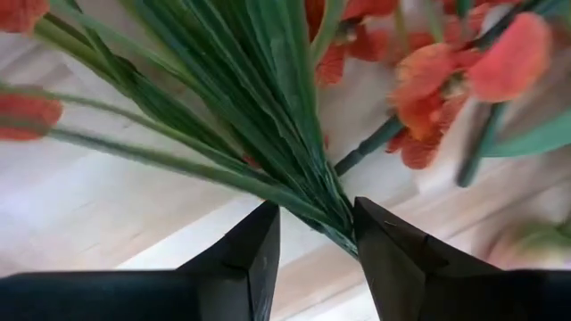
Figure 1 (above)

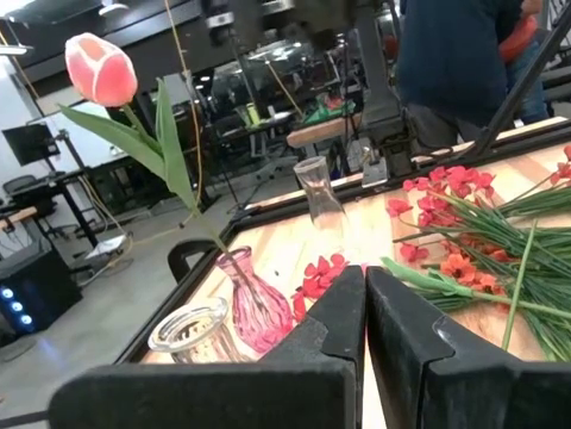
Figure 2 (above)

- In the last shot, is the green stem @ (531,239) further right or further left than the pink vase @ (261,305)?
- right
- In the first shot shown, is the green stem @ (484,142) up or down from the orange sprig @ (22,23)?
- down
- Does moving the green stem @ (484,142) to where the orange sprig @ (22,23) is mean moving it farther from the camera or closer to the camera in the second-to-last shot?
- closer
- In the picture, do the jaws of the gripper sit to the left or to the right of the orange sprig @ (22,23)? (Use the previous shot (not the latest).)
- right
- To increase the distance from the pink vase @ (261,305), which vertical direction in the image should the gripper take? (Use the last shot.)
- up
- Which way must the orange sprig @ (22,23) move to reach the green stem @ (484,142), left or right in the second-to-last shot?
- right
